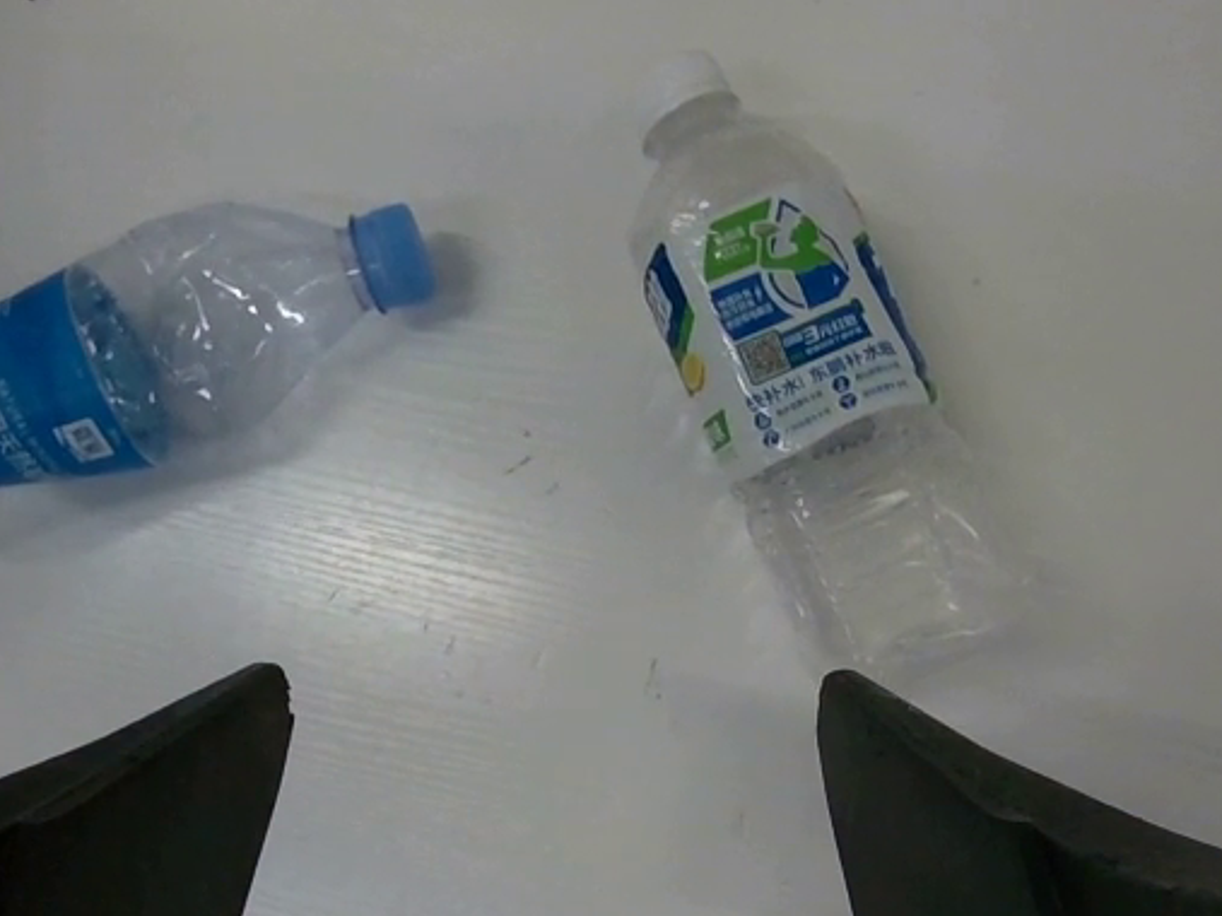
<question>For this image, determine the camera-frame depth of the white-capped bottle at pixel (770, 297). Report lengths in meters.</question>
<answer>I'd estimate 0.25m.</answer>
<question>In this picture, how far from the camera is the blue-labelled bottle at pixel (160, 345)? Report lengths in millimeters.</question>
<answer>310mm.</answer>
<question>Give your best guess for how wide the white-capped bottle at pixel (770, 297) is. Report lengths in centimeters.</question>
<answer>I'd estimate 6cm.</answer>
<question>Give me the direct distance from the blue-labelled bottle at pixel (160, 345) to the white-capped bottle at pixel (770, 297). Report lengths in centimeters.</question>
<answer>20cm or so.</answer>
